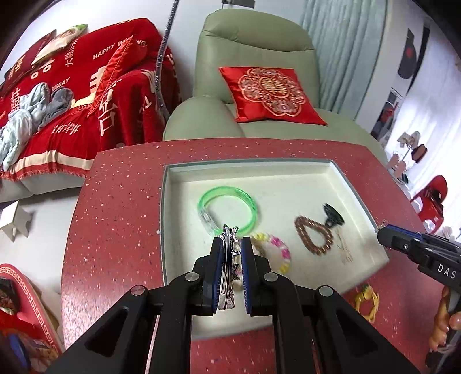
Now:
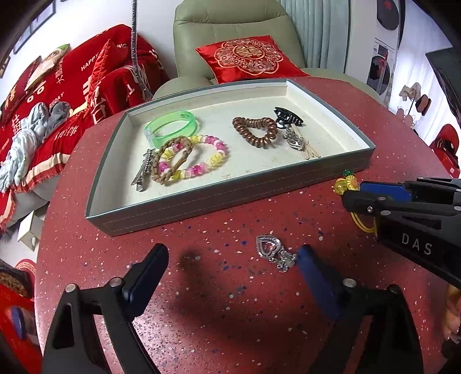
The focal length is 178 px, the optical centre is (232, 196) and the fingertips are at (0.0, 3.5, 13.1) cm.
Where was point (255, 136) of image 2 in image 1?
[313, 244]
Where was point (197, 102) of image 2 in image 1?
[245, 171]
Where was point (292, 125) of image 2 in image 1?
[336, 226]
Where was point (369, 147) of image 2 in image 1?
[386, 260]
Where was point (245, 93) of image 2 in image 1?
[290, 169]
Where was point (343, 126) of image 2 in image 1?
[371, 229]
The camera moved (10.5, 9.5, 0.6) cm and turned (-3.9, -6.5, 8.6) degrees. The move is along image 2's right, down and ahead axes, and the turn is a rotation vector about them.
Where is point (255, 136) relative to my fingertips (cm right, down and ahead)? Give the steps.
In image 1: (313, 244)
Lens distortion: too large to triangulate
Depth ≈ 18.9 cm
Right of the camera ≈ 2.5 cm
Down from the camera ≈ -6.7 cm
From the fingertips = (right, down, depth) − fingertips = (2.5, -6.7, 18.9) − (0.0, 3.5, 13.1) = (2.5, -10.2, 5.8) cm
If I closed now, would that point be between the fingertips? no
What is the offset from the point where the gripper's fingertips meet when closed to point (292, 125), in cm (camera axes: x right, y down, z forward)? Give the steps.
In image 1: (336, 226)
Lens distortion: too large to triangulate
Depth ≈ 20.0 cm
Right of the camera ≈ 7.4 cm
Down from the camera ≈ -8.9 cm
From the fingertips = (right, down, depth) − fingertips = (7.4, -8.9, 20.0) − (0.0, 3.5, 13.1) = (7.4, -12.4, 6.9) cm
If I closed now, would that point be between the fingertips? no
